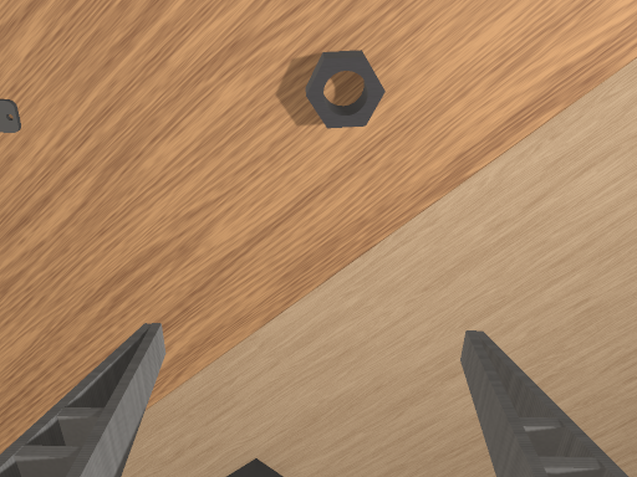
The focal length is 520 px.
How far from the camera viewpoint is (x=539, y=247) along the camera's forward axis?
4.415 feet

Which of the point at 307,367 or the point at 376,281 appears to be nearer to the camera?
the point at 376,281

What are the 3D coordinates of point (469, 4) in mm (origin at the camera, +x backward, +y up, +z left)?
(-286, 130, -84)

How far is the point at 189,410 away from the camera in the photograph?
1601mm

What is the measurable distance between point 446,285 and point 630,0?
1150 millimetres

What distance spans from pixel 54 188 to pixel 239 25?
0.522 feet

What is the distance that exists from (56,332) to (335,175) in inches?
9.58

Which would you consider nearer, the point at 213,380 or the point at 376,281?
the point at 376,281

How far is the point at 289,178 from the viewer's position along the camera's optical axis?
13.16 inches

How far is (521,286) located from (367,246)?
1172mm

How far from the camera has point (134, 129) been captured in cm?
31.5

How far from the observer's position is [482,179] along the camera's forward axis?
1243 mm

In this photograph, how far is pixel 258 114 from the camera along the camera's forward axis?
313 millimetres

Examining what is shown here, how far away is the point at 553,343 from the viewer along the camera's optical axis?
4.962ft

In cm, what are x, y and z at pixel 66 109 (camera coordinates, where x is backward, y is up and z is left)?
(-30.8, 7.7, 15.0)

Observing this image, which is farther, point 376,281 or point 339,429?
point 339,429

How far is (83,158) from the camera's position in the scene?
1.060ft
